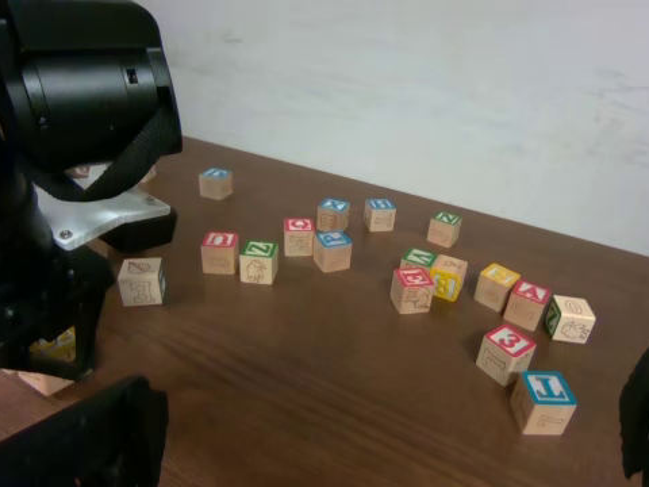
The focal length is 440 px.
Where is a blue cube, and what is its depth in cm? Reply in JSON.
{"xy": [542, 401], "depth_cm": 28.8}
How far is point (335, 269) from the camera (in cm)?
45.4
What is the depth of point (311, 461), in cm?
26.6
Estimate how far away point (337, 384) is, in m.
0.32
